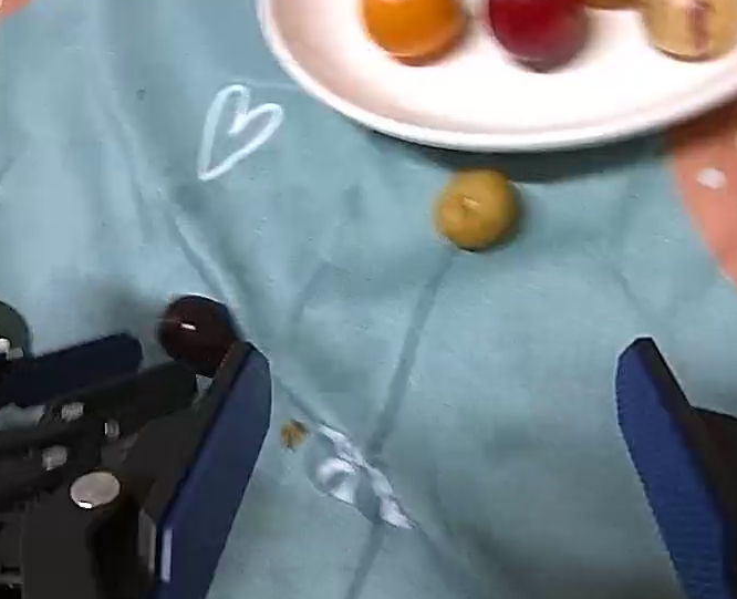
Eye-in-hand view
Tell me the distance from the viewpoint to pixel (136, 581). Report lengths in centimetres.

Around 7.2 centimetres.

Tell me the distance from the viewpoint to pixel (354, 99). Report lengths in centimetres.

Around 24.1 centimetres.

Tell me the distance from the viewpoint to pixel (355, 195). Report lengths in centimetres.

Around 25.7 centimetres.

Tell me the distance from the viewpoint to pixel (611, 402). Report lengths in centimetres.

Around 19.4 centimetres.

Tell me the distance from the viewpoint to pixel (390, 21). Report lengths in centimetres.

Around 23.9 centimetres.

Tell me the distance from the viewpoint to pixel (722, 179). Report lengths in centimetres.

Around 19.6 centimetres.

